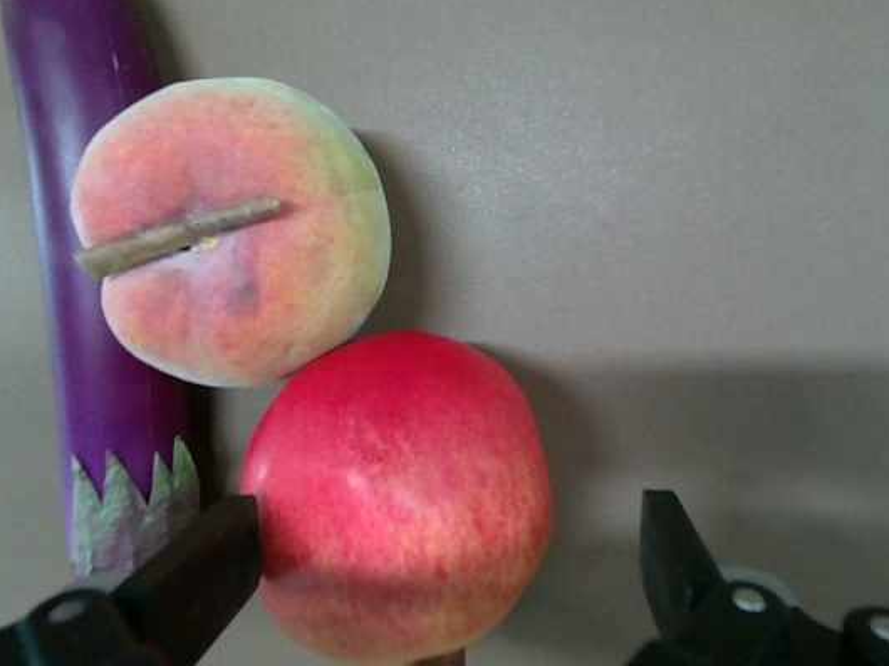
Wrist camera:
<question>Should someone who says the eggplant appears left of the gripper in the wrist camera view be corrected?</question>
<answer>no</answer>
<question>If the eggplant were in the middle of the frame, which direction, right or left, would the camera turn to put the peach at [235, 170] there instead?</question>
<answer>right</answer>
